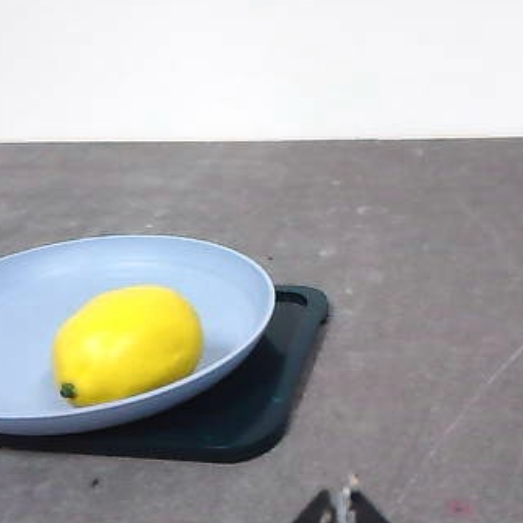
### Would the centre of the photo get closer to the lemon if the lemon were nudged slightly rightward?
yes

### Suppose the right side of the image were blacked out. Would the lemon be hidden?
no

